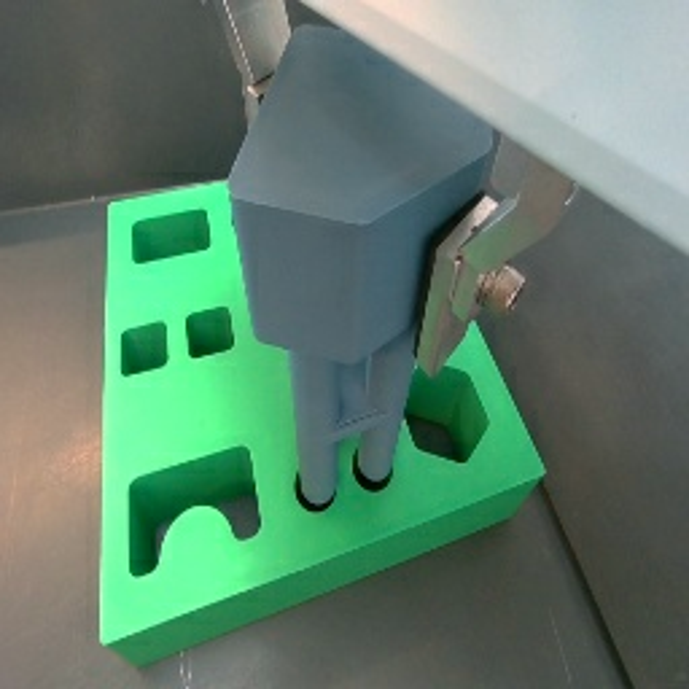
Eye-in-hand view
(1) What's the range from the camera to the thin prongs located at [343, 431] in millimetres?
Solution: 183 mm
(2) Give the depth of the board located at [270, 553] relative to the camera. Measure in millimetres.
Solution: 202 mm
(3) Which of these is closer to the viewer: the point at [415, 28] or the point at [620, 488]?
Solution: the point at [415, 28]
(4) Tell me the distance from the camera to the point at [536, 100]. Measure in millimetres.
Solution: 67 mm
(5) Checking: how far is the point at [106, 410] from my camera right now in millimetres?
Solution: 231 mm
